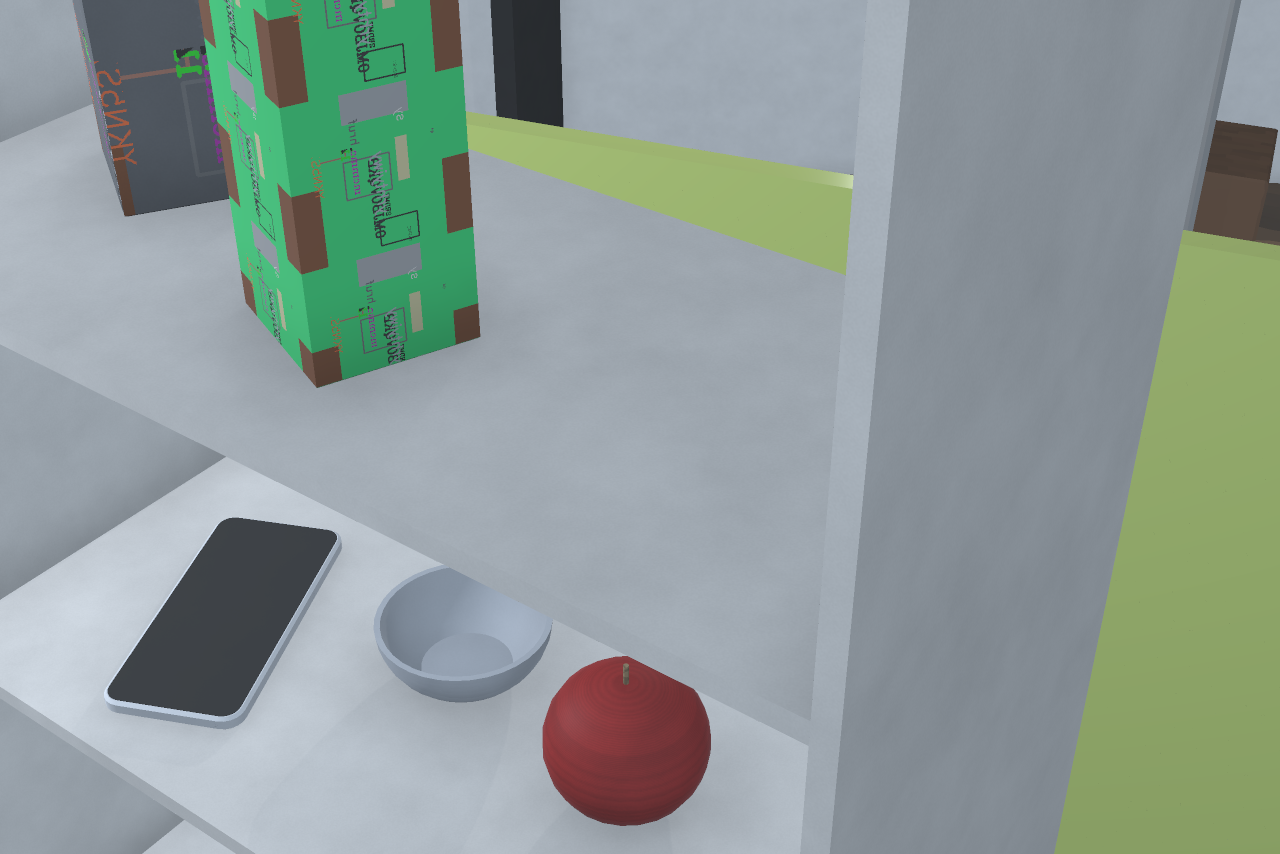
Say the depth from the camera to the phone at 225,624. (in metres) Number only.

0.852

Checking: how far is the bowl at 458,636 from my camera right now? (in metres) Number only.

0.851

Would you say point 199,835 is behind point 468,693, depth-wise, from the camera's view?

Yes

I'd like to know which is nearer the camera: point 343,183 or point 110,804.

point 343,183

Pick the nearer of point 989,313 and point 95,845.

point 989,313

